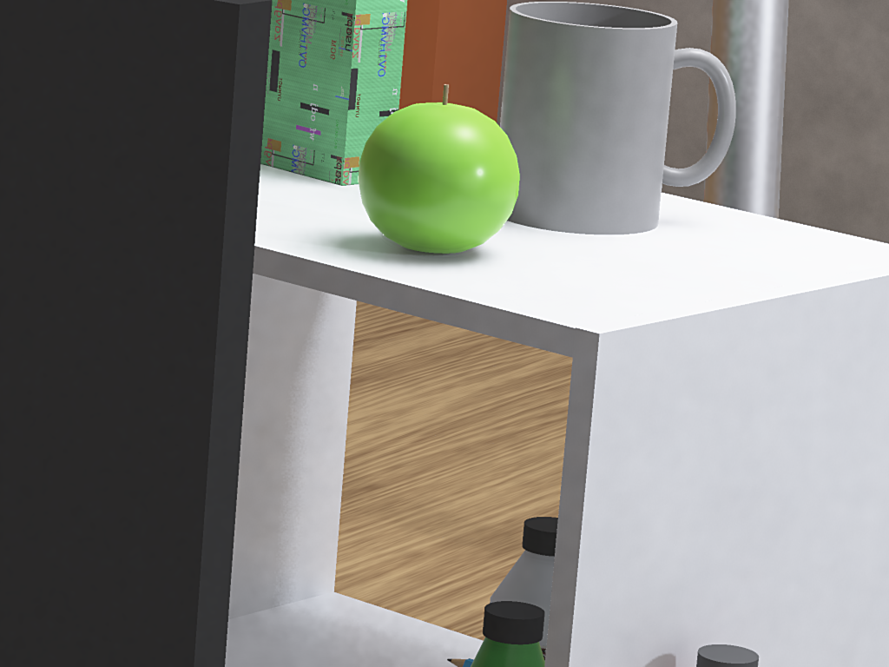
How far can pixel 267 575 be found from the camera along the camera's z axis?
7.555 ft

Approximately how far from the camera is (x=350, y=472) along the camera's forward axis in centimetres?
268.9

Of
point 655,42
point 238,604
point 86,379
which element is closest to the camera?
point 86,379

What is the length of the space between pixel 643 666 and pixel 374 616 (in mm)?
457

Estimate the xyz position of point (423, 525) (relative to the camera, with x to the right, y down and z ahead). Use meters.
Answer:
(-0.014, 0.129, 2.571)

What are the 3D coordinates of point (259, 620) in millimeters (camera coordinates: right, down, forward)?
(-111, 172, 2286)

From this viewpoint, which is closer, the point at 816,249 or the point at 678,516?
the point at 678,516

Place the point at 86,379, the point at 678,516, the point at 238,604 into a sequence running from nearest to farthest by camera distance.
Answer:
the point at 86,379
the point at 678,516
the point at 238,604

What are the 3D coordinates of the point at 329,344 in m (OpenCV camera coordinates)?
(-0.069, 0.007, 2.303)

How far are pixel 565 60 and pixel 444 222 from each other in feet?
0.476

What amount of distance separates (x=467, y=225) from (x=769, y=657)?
0.276 m

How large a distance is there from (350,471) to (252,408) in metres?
0.437

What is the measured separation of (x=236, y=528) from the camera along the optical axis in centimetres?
227.1

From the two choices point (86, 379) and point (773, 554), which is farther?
point (773, 554)

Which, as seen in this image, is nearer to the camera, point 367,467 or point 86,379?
point 86,379

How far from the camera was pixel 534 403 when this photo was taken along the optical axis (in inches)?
115.27

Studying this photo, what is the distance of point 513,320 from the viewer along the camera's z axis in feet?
5.986

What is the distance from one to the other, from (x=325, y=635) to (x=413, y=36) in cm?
146.1

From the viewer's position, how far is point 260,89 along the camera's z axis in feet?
4.365

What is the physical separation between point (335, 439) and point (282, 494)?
5.3 cm

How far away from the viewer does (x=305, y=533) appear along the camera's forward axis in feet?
7.619

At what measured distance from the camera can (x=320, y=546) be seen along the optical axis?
2.337 metres

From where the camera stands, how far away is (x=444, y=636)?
228.5 cm
